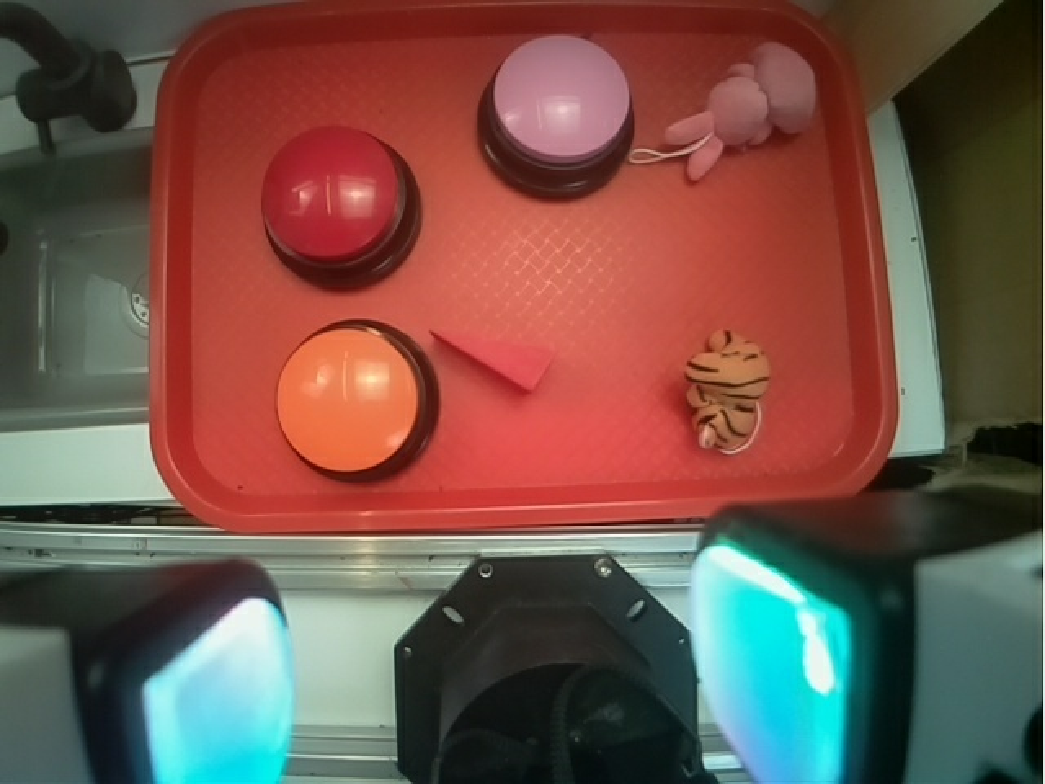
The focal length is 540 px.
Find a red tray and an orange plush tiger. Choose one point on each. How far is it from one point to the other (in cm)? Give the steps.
Red tray: at (618, 276), depth ~ 30.5 cm
Orange plush tiger: at (727, 376), depth ~ 25.7 cm
Offset in the image plane ~ 7.2 cm
Depth offset = 30.5 - 25.7 = 4.8 cm
Total distance = sqrt(offset in the image plane**2 + depth offset**2) = sqrt(7.2**2 + 4.8**2) = 8.7 cm
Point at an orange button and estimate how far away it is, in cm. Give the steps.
Location: (350, 399)
Edge pixels: (282, 423), (422, 374)
Size in the image = sqrt((422 - 282)**2 + (423 - 374)**2) = 148 px
Actual size ~ 7.4 cm
Distance = focal length * actual size / size in the image = 540 * 7.4 / 148 = 27.0 cm
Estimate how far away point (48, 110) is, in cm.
29.1
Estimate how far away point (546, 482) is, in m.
0.298
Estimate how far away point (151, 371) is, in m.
0.287
